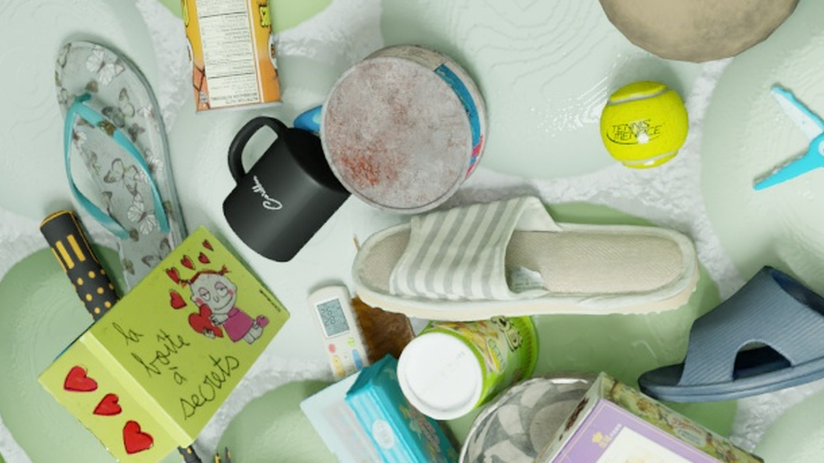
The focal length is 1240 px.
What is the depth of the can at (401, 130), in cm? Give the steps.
Edge pixels: (401, 45), (401, 214)
Actual size ≈ 13.7 cm
Size in pixels = 214 − 45 = 169 px
Distance from the camera = focal length × actual size ÷ size in pixels = 1240 × 13.7 ÷ 169 = 100.5 cm
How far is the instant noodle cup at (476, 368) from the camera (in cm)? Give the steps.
Edge pixels: (397, 364), (536, 364)
Actual size ≈ 11.3 cm
Size in pixels = 536 − 397 = 139 px
Distance from the camera = focal length × actual size ÷ size in pixels = 1240 × 11.3 ÷ 139 = 100.8 cm
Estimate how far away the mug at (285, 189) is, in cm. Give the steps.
Edge pixels: (319, 136), (232, 230)
Actual size ≈ 11.0 cm
Size in pixels = √((319 − 232)² + (230 − 136)²) = 128 px
Distance from the camera = focal length × actual size ÷ size in pixels = 1240 × 11.0 ÷ 128 = 106.6 cm
